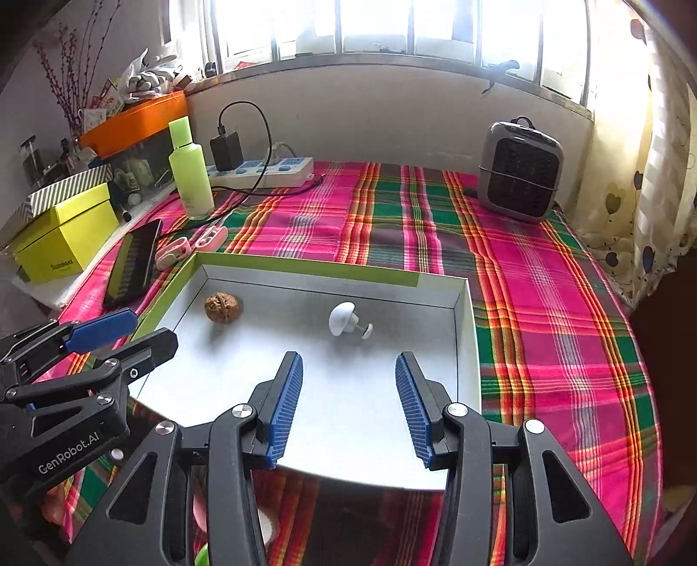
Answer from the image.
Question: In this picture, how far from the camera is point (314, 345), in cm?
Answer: about 19.6 cm

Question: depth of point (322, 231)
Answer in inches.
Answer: about 11.7 in

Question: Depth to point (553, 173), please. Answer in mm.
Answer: about 247 mm

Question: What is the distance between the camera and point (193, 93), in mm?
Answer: about 431 mm

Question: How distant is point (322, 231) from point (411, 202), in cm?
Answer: about 13.7 cm

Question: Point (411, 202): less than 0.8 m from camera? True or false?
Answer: true

